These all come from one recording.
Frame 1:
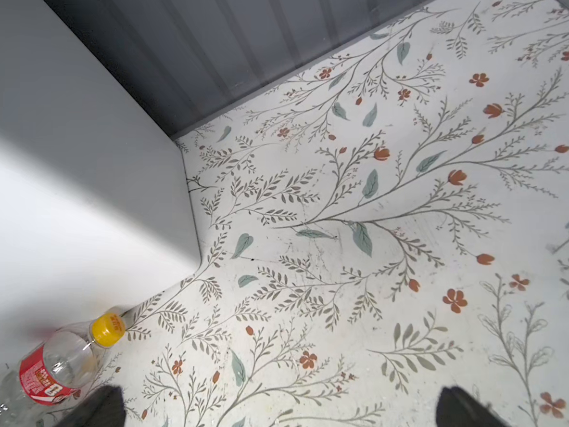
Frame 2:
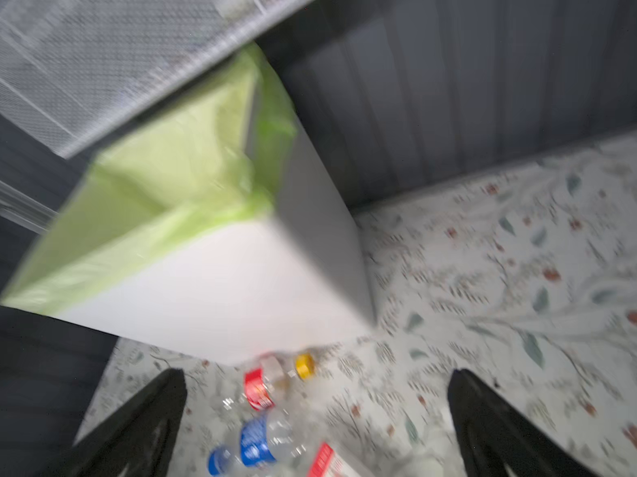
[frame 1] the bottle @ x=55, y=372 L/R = left
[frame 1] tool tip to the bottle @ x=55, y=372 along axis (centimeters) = 16.1
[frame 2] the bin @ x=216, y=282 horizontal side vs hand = left
